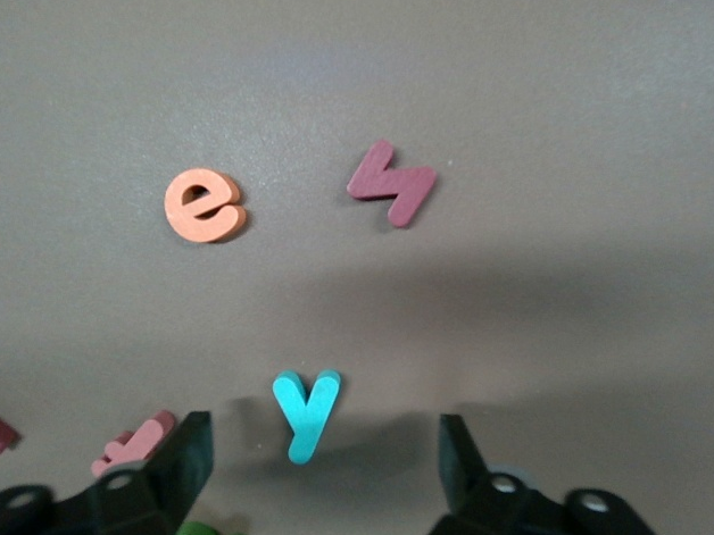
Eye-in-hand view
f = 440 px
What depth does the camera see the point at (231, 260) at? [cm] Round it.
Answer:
about 16 cm
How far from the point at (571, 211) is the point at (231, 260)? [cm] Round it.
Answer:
about 12 cm
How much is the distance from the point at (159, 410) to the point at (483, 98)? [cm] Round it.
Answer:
about 17 cm
